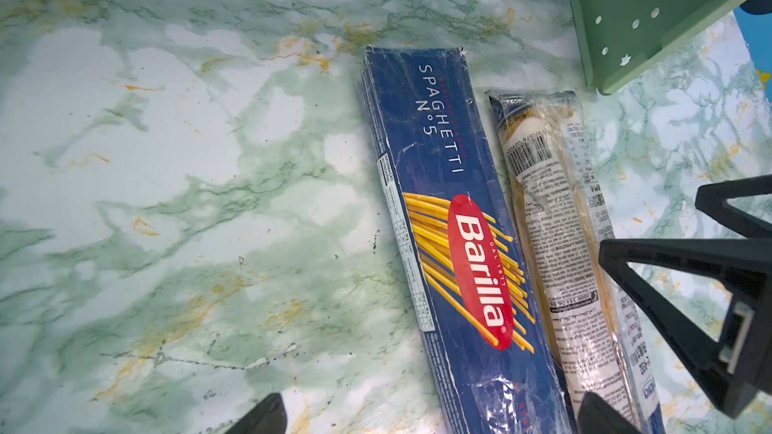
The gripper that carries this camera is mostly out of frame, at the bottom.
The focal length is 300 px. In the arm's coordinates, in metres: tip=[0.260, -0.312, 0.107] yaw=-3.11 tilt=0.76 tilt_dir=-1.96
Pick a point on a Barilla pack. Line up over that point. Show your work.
Barilla pack: pixel (472, 297)
Going straight down, the gripper lands at: (369, 360)
Offset right in the picture ≈ 0.048 m
Offset up in the picture ≈ 0.035 m
Picture right, in the arm's axes = (cos(yaw), sin(yaw)) = (cos(-3.11), sin(-3.11)) = (-1.000, -0.032)
Picture up, in the arm's axes = (-sin(yaw), cos(yaw)) = (0.032, -1.000)
Move = offset right * picture right + offset up * picture up = 0.048 * (-1.000, -0.032) + 0.035 * (0.032, -1.000) = (-0.047, -0.037) m
Target = tip + move = (0.260, -0.312) + (-0.047, -0.037) = (0.213, -0.349) m
Length of the move = sqrt((-0.047)^2 + (-0.037)^2) = 0.060 m
Lined up already (within 0.02 m)? 0.060 >= 0.02, so no
